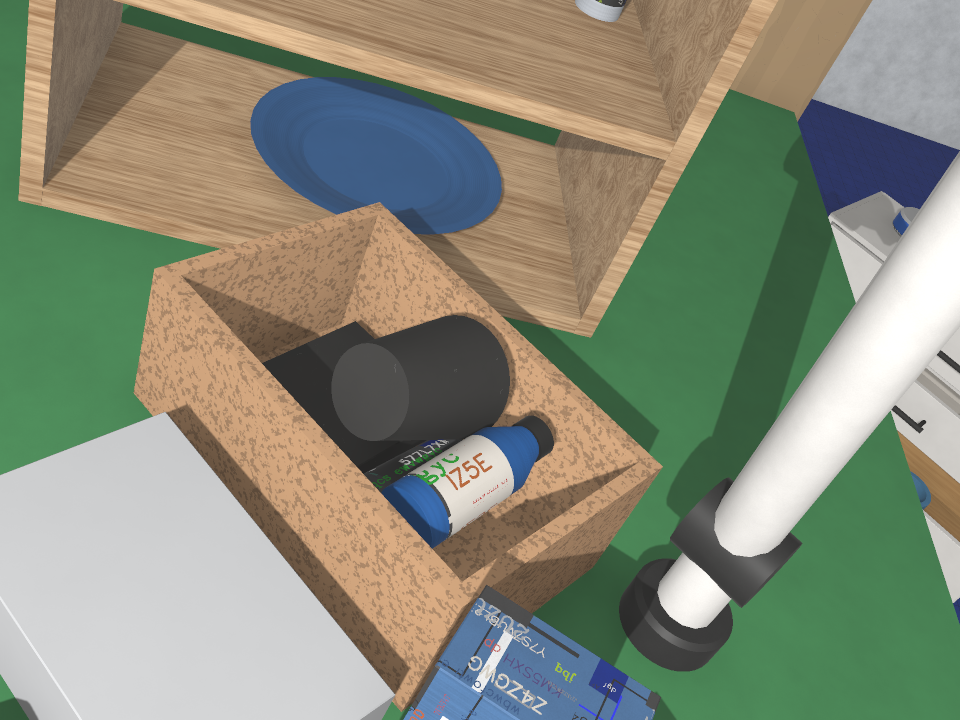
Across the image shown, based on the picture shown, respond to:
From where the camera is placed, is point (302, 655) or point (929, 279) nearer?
point (929, 279)

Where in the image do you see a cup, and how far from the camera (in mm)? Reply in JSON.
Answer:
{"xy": [423, 382], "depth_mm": 650}

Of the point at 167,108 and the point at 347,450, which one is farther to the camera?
the point at 167,108

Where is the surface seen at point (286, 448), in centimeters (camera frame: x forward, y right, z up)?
(64.7, -11.9, -5.4)

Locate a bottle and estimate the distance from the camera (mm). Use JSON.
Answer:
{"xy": [469, 478], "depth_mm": 661}

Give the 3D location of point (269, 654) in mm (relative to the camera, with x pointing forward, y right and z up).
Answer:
(574, -114, -160)

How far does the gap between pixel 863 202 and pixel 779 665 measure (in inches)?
57.47

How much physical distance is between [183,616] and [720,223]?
839 millimetres

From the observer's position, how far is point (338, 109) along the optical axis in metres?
1.08

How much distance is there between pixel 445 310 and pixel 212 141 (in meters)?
0.34

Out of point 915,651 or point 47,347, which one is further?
point 915,651

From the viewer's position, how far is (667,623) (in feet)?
2.40

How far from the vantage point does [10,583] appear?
0.55 metres

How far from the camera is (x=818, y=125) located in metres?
3.70

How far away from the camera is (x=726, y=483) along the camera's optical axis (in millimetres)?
699

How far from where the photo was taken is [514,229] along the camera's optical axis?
1042mm

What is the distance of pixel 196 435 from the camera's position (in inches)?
28.33

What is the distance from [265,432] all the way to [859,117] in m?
3.68

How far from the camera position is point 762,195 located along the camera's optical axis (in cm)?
130.8
